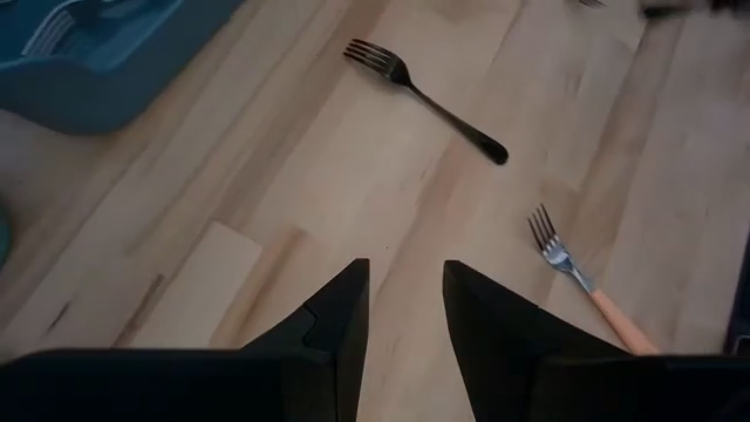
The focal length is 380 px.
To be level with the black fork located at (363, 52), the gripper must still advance 260 mm.
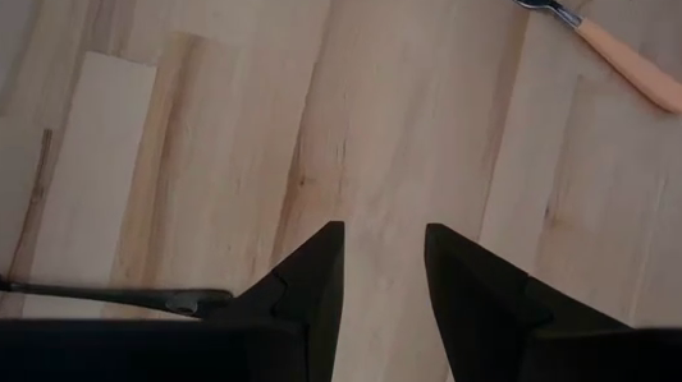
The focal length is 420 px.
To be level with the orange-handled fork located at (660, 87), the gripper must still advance 210 mm.
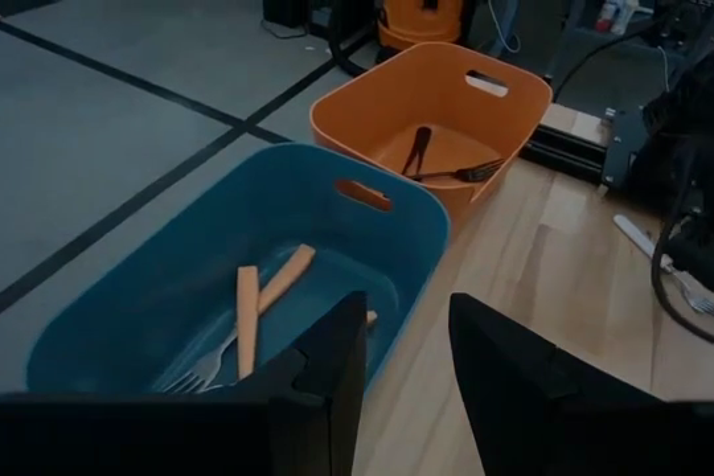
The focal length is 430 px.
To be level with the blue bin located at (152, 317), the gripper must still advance 178 mm.
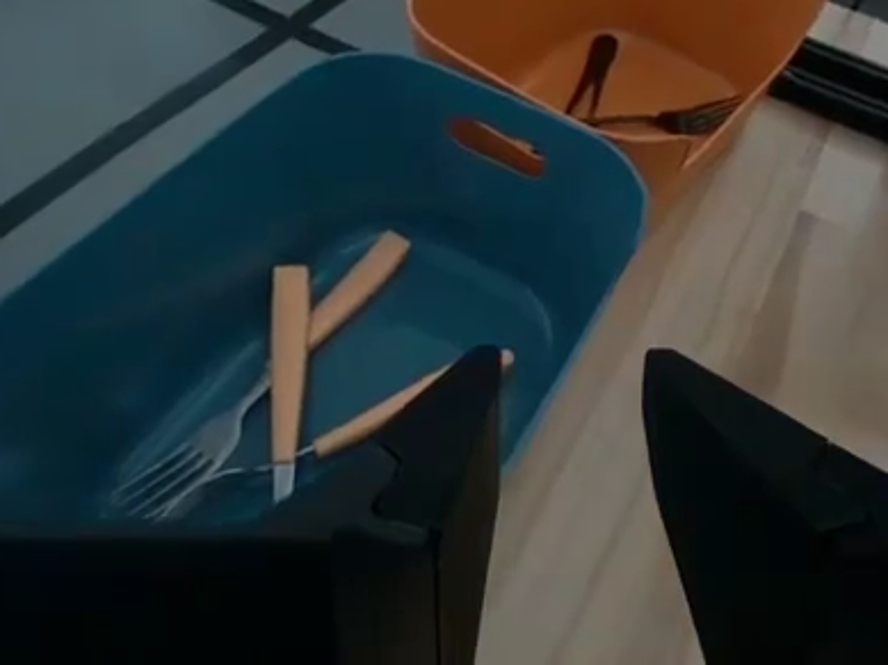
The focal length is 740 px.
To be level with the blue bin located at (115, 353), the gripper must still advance 178 mm.
